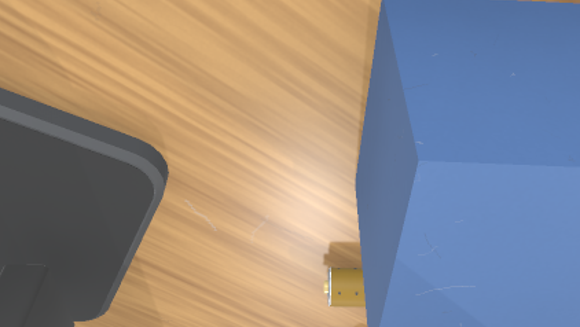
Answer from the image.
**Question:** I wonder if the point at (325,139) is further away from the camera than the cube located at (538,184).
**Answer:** yes

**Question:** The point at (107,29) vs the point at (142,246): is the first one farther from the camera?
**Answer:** no

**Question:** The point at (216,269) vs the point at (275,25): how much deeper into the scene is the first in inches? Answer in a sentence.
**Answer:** The additional distance from the camera to the point at (216,269), beyond the point at (275,25), is 1.9 inches.

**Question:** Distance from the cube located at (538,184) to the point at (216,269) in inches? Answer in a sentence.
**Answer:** Measured in 3D, the distance from the point at (216,269) to the cube located at (538,184) is 4.2 inches.

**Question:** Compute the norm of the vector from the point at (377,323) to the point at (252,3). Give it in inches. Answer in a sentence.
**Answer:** A string stretched from the point at (377,323) to the point at (252,3) would measure 2.5 inches.

